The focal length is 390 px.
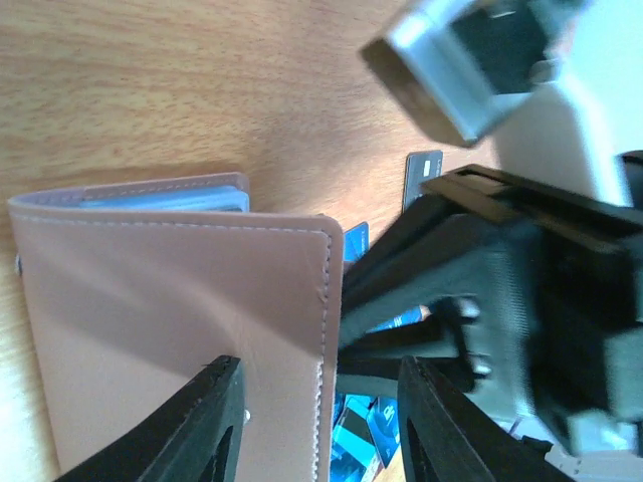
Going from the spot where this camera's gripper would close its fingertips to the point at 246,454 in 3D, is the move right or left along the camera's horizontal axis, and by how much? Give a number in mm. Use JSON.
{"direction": "left", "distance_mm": 20}

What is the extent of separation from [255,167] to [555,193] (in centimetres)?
10.5

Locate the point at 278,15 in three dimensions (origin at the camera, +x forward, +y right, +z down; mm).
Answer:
(149, -15, -85)

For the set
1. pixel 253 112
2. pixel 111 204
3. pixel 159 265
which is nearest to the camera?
pixel 159 265

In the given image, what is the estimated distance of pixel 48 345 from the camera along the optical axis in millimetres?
105

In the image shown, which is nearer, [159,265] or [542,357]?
[159,265]

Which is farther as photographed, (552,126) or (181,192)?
(181,192)

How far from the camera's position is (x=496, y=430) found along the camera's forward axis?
0.061 meters

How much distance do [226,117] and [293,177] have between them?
0.145ft

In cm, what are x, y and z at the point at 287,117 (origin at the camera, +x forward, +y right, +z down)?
(16.5, -1.3, -5.0)

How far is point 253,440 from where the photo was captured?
0.104 metres

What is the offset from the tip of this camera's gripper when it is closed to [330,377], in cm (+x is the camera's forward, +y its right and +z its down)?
(0.2, 0.2, 0.1)

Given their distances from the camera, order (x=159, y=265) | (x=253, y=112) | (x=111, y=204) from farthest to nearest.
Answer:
(x=253, y=112) > (x=111, y=204) > (x=159, y=265)

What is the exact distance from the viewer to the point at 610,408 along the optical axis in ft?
0.315

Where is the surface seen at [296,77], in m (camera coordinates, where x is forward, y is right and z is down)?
(0.164, -0.009, -0.067)

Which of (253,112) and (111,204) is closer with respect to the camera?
(111,204)

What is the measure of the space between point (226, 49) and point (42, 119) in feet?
0.208

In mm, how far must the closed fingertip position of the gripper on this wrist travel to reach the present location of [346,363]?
40

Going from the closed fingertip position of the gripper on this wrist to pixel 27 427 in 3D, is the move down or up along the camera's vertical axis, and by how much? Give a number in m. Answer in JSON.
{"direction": "down", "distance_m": 0.021}

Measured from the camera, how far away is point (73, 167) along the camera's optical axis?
0.350ft

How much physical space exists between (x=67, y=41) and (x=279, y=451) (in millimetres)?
120

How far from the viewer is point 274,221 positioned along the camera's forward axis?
86mm

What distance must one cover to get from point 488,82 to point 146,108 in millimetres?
97

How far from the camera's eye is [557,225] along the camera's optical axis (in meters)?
0.105

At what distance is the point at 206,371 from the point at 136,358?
1.11 inches

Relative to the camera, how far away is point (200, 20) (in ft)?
0.412

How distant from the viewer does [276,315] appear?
9.1 centimetres
